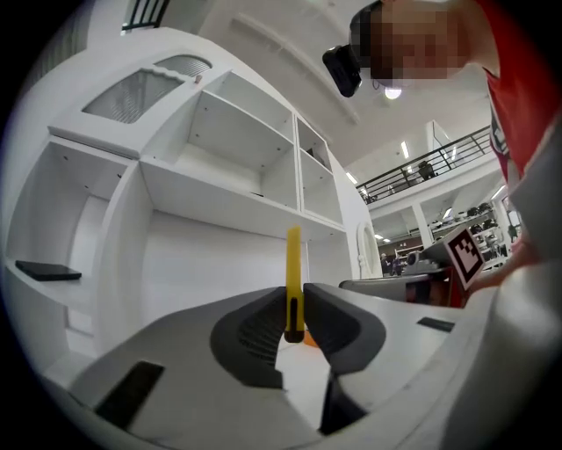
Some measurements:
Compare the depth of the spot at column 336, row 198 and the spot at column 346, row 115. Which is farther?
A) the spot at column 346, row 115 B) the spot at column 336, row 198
A
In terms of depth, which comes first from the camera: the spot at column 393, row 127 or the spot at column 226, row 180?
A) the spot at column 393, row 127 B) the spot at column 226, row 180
B
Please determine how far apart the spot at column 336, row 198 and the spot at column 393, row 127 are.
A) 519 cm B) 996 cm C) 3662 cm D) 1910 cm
A
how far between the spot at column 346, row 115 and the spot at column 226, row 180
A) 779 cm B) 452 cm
B
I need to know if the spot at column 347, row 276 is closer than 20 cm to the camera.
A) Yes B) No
B
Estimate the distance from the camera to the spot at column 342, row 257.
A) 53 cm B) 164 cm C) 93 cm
A
